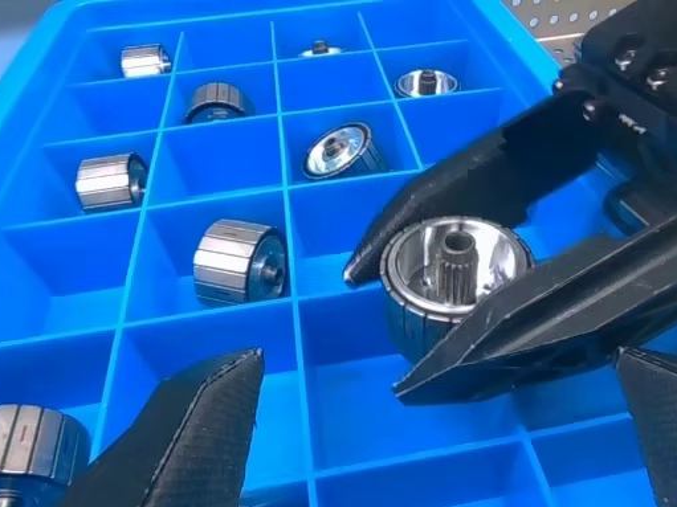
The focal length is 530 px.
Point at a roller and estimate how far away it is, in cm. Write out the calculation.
Pixel: (456, 272)
Edges: (387, 313), (495, 224)
Span in the image = sqrt((495 - 387)^2 + (313 - 224)^2) = 140 px
Real span: about 3.8 cm
Depth = focal length * real span / span in the image = 530 * 3.8 / 140 = 14.4 cm
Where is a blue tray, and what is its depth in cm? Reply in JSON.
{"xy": [357, 397], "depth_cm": 17.0}
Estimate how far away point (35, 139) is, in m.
0.208
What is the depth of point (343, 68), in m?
0.263
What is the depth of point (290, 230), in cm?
17.9
